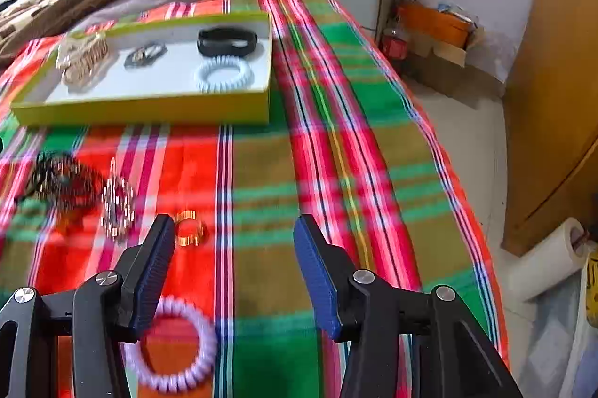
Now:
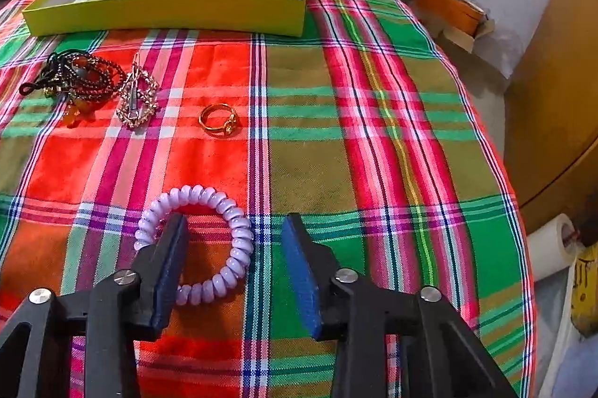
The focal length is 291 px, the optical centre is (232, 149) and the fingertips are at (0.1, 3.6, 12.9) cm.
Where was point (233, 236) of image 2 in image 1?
[200, 341]
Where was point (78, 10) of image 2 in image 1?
[58, 109]
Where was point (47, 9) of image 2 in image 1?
[30, 107]
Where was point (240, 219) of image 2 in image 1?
[206, 327]
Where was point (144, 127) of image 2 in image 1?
[124, 237]
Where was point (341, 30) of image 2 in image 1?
[310, 107]
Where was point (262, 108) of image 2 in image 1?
[228, 214]
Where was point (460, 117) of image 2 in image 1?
[434, 187]
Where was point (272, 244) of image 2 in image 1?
[234, 343]
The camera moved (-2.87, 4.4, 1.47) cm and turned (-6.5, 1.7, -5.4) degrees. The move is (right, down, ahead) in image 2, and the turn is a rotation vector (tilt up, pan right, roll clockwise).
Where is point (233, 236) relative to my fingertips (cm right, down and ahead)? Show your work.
Match in image 1: (200, 341)
Lens distortion: too large to triangulate
Depth by eye ≈ 11.9 cm
Right of the camera ≈ 0.1 cm
Down from the camera ≈ 3.7 cm
From the fingertips = (right, down, depth) − fingertips = (0.1, 3.7, 11.9) − (0.1, 3.6, 12.9) = (0.0, 0.1, -1.0) cm
If I closed now, would that point be between the fingertips? yes
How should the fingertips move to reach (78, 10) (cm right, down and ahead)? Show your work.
Match in image 1: (58, 109)
Lens distortion: too large to triangulate
Depth by eye ≈ 21.0 cm
Right of the camera ≈ -13.7 cm
Down from the camera ≈ -12.4 cm
From the fingertips = (right, down, depth) − fingertips = (-13.7, -12.4, 21.0) − (0.1, 3.6, 12.9) = (-13.8, -16.0, 8.1) cm
If I closed now, would that point be between the fingertips? no
